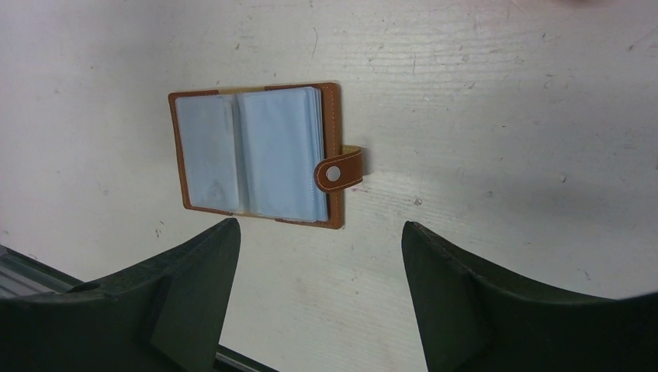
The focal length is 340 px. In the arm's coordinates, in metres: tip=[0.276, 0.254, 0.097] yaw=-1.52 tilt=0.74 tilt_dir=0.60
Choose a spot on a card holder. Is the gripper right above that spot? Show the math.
Card holder: pixel (268, 167)
Going straight down, the gripper lands at: (379, 180)
Error right in the picture: about -0.084 m
Error up in the picture: about 0.004 m
Picture right, in the arm's axes = (cos(yaw), sin(yaw)) = (cos(-1.52), sin(-1.52)) = (0.051, -0.999)
Picture up, in the arm's axes = (-sin(yaw), cos(yaw)) = (0.999, 0.051)
Move = error right * picture right + error up * picture up = -0.084 * (0.051, -0.999) + 0.004 * (0.999, 0.051) = (0.000, 0.084) m
Goal = tip + move = (0.276, 0.254) + (0.000, 0.084) = (0.276, 0.338) m
Length of the move = sqrt(0.000^2 + 0.084^2) = 0.084 m
Lined up (within 0.02 m)? 0.084 >= 0.02, so no
